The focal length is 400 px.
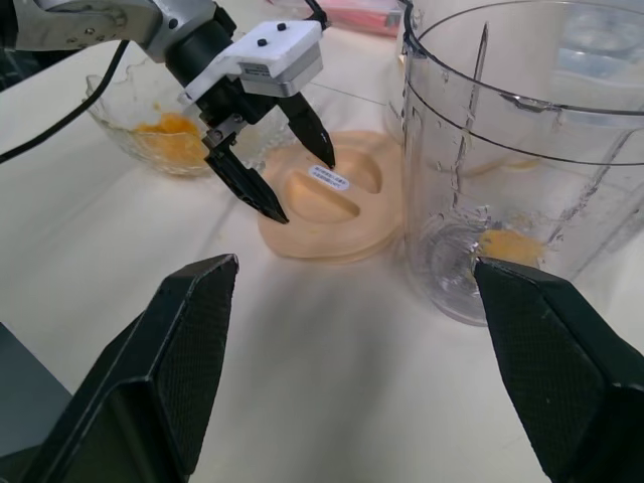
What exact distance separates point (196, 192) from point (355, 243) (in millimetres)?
160

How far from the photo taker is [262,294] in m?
0.288

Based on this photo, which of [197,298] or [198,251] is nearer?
[197,298]

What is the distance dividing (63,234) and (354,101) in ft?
1.039

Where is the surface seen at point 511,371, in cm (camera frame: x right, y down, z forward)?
(4.0, 2.7, 8.2)

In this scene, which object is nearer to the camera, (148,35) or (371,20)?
(148,35)

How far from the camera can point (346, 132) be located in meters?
0.379

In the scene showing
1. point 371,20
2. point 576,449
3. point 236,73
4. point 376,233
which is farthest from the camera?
point 371,20

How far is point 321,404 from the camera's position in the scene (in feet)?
0.774

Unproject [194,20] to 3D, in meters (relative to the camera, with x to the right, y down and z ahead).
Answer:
(-0.072, -0.129, 0.230)

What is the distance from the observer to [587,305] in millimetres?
69

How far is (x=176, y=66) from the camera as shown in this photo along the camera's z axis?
243mm

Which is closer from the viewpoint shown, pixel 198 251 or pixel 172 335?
pixel 172 335

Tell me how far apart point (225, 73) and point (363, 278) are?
161 mm

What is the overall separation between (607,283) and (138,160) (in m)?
0.411

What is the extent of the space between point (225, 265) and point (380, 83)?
415 millimetres

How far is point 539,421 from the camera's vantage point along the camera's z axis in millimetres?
71

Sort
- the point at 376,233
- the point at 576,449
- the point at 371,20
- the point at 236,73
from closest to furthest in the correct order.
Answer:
the point at 576,449, the point at 236,73, the point at 376,233, the point at 371,20

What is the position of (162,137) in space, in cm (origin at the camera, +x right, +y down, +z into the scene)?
(-12.8, -8.5, 32.5)

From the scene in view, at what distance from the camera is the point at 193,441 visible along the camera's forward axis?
69mm

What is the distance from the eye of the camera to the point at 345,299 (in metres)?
0.279

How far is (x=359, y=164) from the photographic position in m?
0.352
